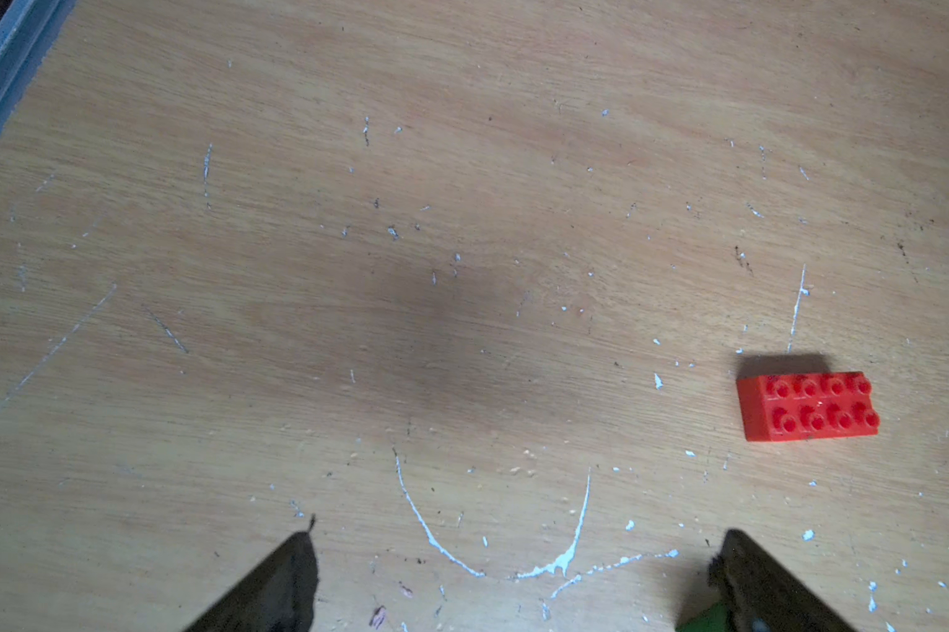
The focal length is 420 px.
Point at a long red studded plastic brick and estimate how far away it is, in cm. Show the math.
Pixel: (793, 407)
Opposite edges: (741, 410), (871, 402)
Apparent size = sqrt((871 - 741)**2 + (410 - 402)**2) = 130 px
Actual size ~ 6.9 cm
Depth = focal length * actual size / apparent size = 420 * 6.9 / 130 = 22.3 cm
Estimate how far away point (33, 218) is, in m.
0.21
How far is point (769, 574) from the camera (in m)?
0.08
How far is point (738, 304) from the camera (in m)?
0.25
